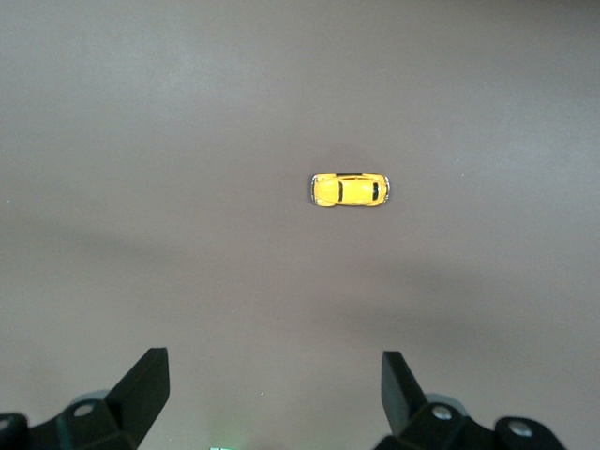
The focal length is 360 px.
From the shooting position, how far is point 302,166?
1.775 feet

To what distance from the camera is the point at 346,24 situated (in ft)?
1.644

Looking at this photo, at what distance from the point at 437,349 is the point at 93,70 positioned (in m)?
0.679

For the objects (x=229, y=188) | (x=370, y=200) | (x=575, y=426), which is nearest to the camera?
(x=370, y=200)

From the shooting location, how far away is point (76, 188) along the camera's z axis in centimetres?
55.6

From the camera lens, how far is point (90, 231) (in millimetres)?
568

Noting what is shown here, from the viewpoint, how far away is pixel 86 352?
0.609m

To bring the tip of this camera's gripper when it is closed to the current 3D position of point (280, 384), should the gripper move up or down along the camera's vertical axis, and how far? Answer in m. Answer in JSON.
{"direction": "down", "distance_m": 0.208}

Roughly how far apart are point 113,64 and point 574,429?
93.4 centimetres

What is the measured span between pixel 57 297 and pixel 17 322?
0.086 m

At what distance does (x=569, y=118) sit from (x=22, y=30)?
793mm

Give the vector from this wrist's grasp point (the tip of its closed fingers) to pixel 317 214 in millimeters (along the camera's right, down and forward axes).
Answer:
(34, -78, 391)

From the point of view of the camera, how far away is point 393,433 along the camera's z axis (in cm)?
13.9

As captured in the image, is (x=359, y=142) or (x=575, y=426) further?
(x=575, y=426)

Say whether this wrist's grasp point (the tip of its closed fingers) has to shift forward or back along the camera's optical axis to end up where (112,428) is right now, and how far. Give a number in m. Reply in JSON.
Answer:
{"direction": "back", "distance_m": 0.058}

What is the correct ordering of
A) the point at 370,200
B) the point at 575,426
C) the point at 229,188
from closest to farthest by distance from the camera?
the point at 370,200, the point at 229,188, the point at 575,426

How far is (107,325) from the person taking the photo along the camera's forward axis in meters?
0.599

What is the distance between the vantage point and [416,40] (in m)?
0.503

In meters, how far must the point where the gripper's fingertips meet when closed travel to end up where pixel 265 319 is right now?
0.438

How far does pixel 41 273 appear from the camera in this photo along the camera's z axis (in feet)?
1.917

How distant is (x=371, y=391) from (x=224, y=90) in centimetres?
53.2

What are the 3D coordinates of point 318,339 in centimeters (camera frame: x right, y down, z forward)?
(2.6, 18.6, 59.3)

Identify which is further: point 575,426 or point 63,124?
point 575,426

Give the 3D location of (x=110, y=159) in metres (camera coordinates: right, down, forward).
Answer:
(-0.291, -0.101, 0.546)

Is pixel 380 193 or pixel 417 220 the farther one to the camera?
pixel 417 220

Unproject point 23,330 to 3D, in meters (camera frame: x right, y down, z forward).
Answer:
(-0.468, 0.175, 0.604)

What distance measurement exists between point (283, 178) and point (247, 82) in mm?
147
